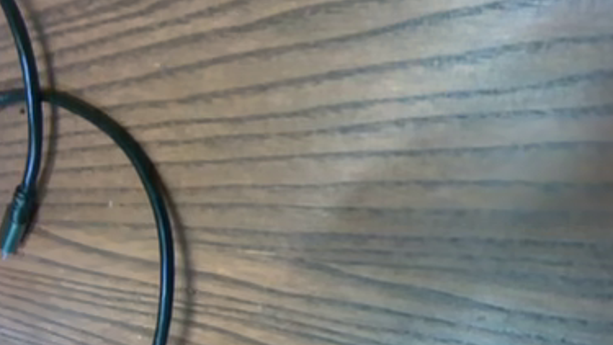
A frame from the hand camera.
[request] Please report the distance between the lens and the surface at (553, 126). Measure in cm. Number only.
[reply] 13.2
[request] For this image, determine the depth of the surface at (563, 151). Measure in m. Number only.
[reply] 0.131
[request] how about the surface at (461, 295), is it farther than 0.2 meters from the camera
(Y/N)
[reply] N
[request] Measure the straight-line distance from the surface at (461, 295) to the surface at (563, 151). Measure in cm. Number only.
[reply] 5.1
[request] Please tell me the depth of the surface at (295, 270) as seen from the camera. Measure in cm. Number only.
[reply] 17.9
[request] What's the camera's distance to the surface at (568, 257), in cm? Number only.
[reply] 13.5
